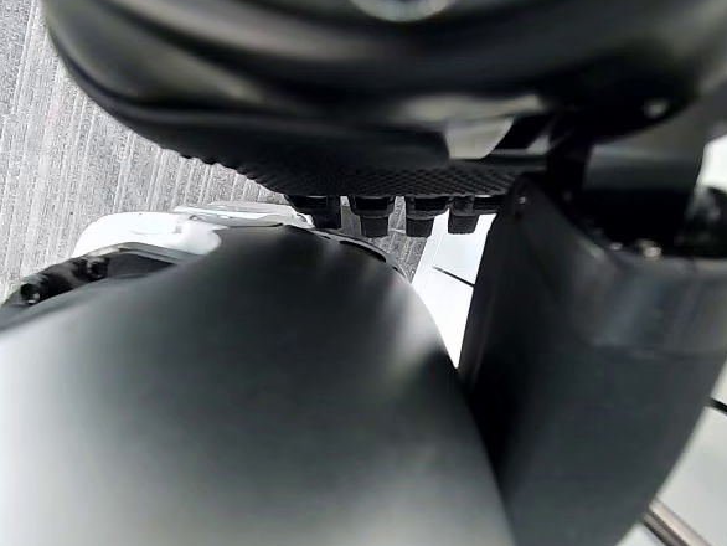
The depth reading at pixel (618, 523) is 5.3 centimetres.
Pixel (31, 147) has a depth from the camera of 61.2 centimetres.
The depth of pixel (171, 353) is 6.6 centimetres.
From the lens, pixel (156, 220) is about 24.3 centimetres away.
